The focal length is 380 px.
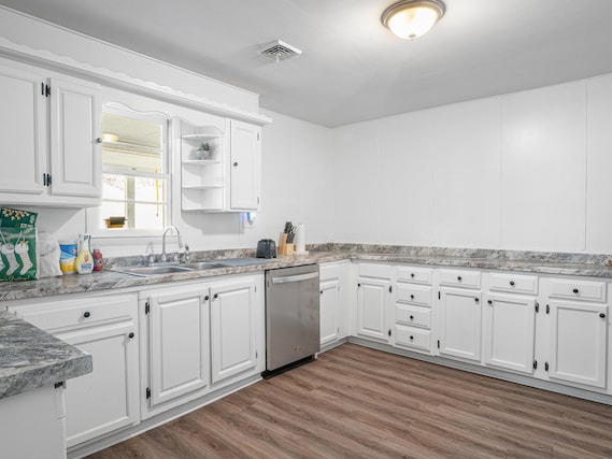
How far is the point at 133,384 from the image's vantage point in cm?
225

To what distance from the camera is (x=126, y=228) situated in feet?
9.47

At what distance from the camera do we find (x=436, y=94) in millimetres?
3689

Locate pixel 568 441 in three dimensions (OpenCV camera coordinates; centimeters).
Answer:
(155, 126, 234)

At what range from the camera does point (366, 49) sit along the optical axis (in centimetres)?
271

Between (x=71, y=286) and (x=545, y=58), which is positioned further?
(x=545, y=58)

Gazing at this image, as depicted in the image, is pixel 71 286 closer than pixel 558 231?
Yes

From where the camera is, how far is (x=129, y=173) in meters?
2.90

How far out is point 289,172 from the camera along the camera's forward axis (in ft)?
14.4

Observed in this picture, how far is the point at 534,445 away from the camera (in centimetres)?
228

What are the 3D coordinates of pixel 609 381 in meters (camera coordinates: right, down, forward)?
(2.15, 1.08, 2.81)

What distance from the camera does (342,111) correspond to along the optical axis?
166 inches

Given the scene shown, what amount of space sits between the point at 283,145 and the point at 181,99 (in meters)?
1.62

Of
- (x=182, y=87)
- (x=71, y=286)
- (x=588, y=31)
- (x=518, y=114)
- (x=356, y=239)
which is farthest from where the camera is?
(x=356, y=239)

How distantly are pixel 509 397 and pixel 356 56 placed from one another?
9.11 ft

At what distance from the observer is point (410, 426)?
8.12ft

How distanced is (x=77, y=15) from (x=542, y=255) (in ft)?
13.0

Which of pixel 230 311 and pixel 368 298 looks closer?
pixel 230 311

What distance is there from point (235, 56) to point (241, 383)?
97.4 inches

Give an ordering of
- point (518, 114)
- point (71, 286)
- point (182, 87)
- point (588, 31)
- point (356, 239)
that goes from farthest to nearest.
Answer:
point (356, 239) > point (518, 114) > point (182, 87) > point (588, 31) > point (71, 286)

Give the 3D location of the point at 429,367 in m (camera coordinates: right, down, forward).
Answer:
(1.13, 1.26, 3.56)

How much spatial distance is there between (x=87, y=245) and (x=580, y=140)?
156 inches

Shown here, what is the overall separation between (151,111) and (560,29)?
2.76 metres
